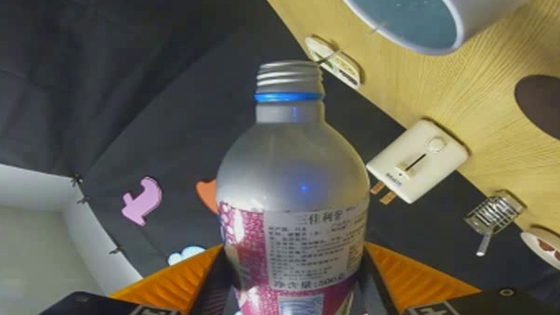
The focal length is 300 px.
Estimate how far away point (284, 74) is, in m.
0.108
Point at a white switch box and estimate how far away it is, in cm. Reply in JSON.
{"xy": [426, 154], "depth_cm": 42.6}
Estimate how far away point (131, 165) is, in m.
1.101
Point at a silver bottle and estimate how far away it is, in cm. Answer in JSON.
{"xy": [294, 196], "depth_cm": 9.8}
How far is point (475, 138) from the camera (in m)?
0.325
